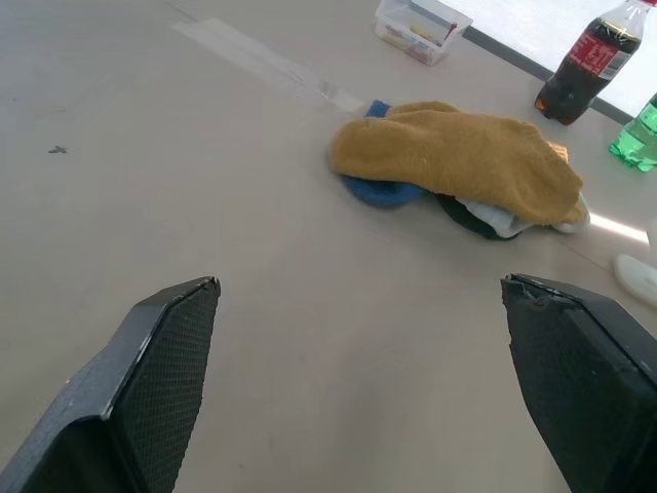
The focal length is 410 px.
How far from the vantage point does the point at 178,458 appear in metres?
0.073

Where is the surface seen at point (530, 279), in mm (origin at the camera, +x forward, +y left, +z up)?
(90, -46, -8)

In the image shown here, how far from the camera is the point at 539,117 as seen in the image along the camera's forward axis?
1.735 ft

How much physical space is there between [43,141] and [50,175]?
31mm

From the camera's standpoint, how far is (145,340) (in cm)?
6.6

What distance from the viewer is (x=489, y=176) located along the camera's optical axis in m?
0.274

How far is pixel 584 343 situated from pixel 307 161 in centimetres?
25.6

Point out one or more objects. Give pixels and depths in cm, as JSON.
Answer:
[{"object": "blue sock", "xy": [378, 189], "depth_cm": 28.5}, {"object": "mustard yellow sock", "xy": [463, 155], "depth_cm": 27.9}]

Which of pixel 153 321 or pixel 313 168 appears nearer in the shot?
pixel 153 321

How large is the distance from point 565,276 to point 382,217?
15.4 centimetres

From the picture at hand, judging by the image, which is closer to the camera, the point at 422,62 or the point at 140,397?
the point at 140,397

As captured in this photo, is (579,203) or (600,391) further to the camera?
(579,203)

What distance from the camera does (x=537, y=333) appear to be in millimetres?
82

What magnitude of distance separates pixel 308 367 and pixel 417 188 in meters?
0.155

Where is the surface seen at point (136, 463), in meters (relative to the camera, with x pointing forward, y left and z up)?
(0.060, 0.028, -0.033)

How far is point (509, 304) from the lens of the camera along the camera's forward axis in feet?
0.317

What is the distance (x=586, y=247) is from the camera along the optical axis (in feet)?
1.141

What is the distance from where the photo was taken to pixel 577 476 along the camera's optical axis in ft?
0.221
